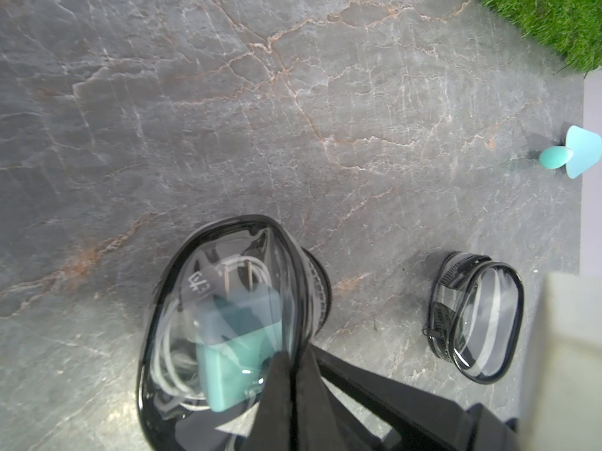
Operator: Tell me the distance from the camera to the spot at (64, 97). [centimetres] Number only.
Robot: 11
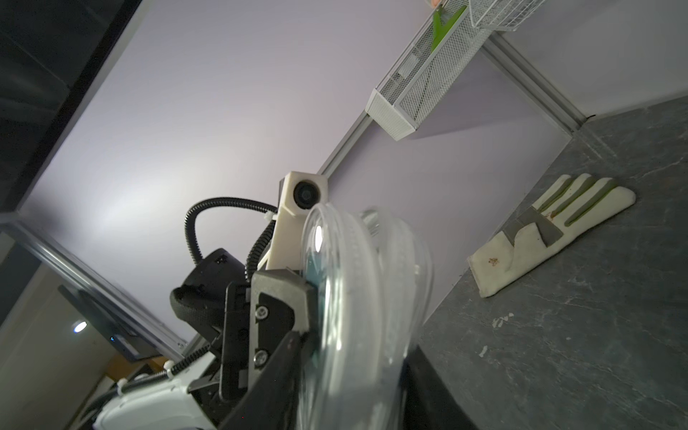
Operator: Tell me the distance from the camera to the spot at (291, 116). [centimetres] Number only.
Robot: 59
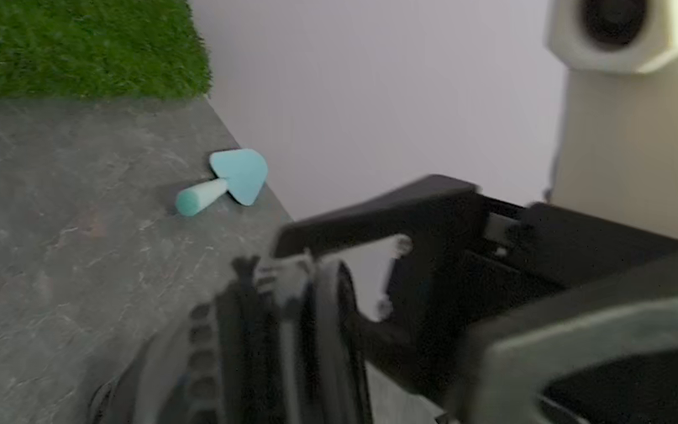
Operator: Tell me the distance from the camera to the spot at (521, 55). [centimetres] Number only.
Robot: 69
